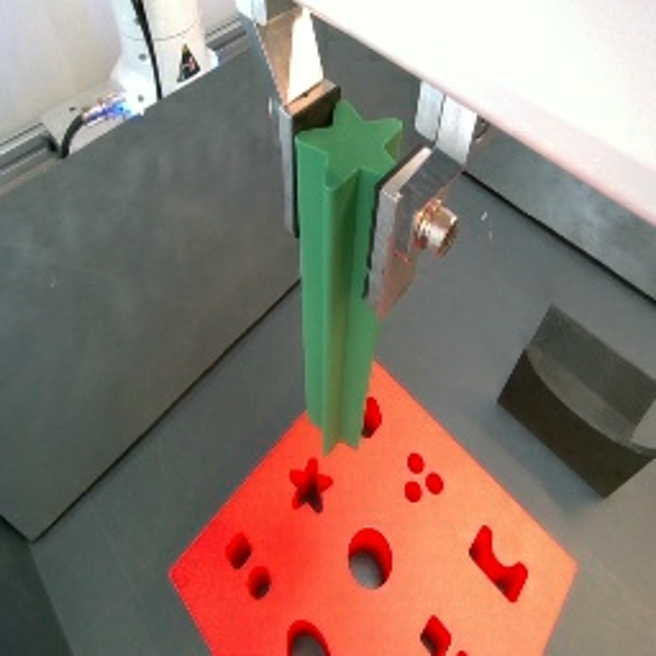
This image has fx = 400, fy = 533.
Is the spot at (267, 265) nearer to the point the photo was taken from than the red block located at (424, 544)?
No.
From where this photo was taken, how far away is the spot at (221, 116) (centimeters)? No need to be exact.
Somewhere near 45 centimeters.
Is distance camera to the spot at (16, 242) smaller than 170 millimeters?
No.
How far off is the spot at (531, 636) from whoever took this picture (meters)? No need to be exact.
That's 0.29 meters.
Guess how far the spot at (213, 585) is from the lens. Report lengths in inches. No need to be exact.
That's 12 inches.
